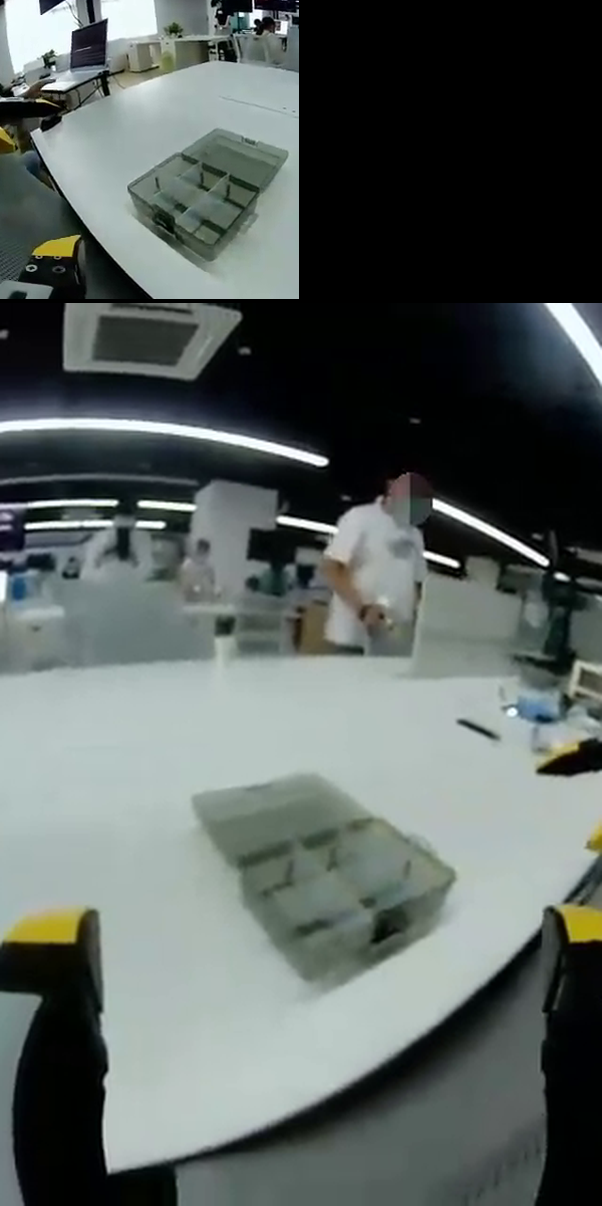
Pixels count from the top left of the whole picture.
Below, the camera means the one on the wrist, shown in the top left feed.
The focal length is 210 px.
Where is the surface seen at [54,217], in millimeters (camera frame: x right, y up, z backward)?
(-166, -114, -327)

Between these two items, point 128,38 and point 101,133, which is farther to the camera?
point 128,38

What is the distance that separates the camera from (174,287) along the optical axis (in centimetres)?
21.9

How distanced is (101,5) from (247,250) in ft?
18.460

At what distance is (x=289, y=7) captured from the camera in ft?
6.533

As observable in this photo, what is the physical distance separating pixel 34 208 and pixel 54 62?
300.3 cm

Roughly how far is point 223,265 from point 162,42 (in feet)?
15.840

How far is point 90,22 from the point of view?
0.970 m

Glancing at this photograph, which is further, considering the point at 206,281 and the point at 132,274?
the point at 132,274

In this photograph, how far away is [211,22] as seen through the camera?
5469mm

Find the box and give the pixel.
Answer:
[206, 192]

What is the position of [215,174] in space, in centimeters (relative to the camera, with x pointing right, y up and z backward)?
(10.4, -4.0, -32.7)

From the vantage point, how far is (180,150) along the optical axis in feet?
1.553

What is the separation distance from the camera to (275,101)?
24.25 inches

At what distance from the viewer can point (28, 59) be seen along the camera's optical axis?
367.7 centimetres

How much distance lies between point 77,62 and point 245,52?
1.989 meters

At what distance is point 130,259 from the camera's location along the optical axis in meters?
0.268

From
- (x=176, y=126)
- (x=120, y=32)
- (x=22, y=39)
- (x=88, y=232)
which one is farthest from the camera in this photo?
(x=120, y=32)
